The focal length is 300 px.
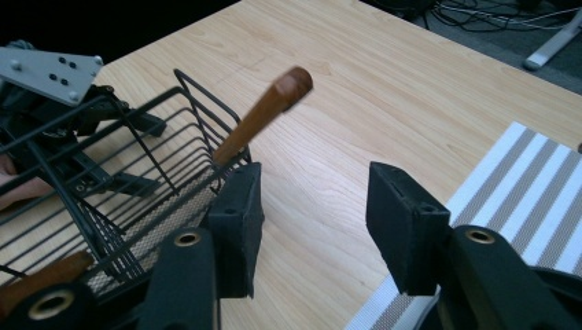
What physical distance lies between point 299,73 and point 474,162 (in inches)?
11.10

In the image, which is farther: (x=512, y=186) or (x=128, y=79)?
(x=128, y=79)

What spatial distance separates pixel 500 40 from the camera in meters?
1.496

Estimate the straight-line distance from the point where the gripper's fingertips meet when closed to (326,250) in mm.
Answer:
169

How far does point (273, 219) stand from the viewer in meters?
0.284

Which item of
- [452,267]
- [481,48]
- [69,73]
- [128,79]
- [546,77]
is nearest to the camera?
[452,267]

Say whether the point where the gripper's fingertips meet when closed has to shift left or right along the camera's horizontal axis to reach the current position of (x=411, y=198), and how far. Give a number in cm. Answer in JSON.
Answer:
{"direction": "right", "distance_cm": 2.1}

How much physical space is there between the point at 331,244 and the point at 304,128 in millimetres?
140

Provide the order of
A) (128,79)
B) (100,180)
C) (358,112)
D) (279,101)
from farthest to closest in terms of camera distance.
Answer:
(128,79)
(358,112)
(100,180)
(279,101)

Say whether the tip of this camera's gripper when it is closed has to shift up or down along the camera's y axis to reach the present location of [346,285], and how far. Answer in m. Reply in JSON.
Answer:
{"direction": "down", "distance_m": 0.094}

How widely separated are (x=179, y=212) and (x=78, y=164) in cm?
9.4

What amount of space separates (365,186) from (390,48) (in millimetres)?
240

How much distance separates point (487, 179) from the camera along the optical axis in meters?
0.299

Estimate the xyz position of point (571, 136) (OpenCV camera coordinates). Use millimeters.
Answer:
(310, -31, 327)

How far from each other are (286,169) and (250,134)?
0.602ft

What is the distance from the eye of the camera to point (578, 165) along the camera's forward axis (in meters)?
0.306

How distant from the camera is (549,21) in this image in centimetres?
156.7

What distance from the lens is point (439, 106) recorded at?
361 mm

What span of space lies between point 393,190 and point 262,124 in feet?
0.205

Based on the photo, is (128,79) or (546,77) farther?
(546,77)

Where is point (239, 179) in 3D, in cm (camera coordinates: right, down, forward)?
(-1.5, 0.4, 8.9)

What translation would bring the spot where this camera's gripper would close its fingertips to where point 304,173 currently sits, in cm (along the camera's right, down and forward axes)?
(0.5, 0.3, 20.0)

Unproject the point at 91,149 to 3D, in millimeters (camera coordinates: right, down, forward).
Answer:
(-229, -18, 341)

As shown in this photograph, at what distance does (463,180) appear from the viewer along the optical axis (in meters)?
0.300

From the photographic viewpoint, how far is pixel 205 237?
67mm

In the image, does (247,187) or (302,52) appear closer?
(247,187)

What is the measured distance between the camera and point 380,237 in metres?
0.088
